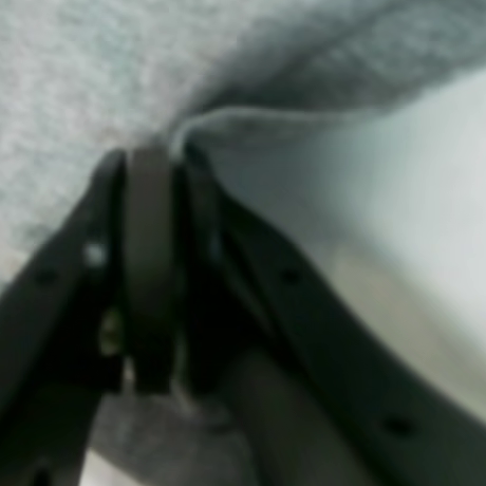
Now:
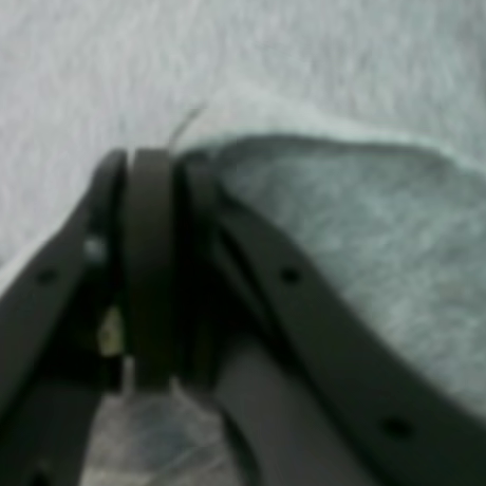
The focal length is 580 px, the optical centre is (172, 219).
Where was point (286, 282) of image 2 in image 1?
on the gripper
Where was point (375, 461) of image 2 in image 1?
on the gripper
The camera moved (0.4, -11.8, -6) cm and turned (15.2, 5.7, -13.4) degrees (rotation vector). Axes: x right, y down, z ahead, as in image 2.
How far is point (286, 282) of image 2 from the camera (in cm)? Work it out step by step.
Match in image 1: it moves with the camera, so can't triangulate
Estimated depth ≈ 8.2 cm
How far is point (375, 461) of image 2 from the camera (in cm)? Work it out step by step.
Match in image 1: it moves with the camera, so can't triangulate
Estimated depth ≈ 5.5 cm
